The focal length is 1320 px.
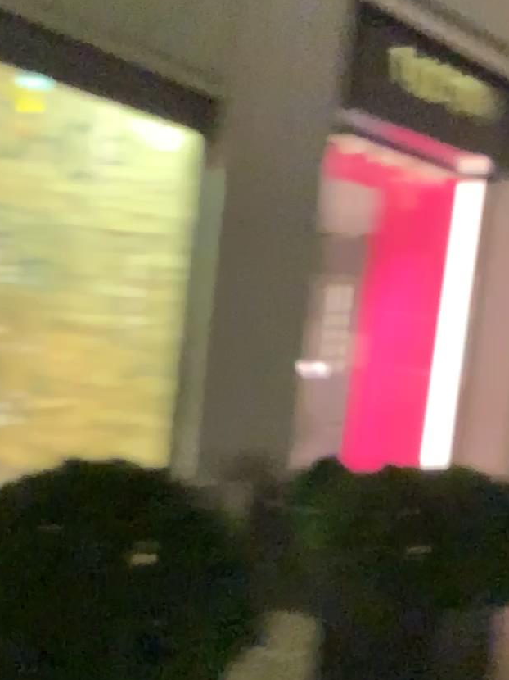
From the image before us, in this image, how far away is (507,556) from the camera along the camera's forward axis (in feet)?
14.2

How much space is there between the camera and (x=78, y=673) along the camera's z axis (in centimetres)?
304

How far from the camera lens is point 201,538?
3116mm

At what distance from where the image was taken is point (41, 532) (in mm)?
3092
